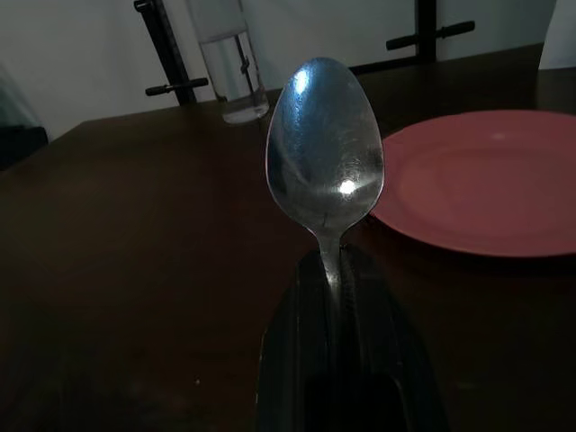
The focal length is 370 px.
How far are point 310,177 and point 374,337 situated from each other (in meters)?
0.06

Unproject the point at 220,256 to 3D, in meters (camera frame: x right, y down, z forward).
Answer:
(-0.053, 0.035, 0.285)

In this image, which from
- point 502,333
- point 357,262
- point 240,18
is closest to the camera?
point 357,262

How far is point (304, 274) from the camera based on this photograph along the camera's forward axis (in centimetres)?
8.9

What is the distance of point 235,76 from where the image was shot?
498mm

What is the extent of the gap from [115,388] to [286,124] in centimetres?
18.3

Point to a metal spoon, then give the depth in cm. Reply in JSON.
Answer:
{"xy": [325, 148], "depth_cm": 12.0}

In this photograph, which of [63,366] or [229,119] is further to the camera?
[229,119]

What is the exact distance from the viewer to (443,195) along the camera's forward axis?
0.27 metres

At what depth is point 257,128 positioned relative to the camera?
0.53 m

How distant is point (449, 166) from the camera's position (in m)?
0.30

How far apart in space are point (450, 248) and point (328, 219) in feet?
0.42

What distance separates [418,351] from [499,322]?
14.2 centimetres

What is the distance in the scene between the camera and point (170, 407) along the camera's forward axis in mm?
188

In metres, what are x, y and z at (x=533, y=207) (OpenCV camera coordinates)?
(0.160, -0.003, 0.239)

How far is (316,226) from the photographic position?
0.11 m

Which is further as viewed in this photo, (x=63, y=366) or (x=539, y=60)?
(x=539, y=60)

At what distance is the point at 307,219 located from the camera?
11.5 centimetres
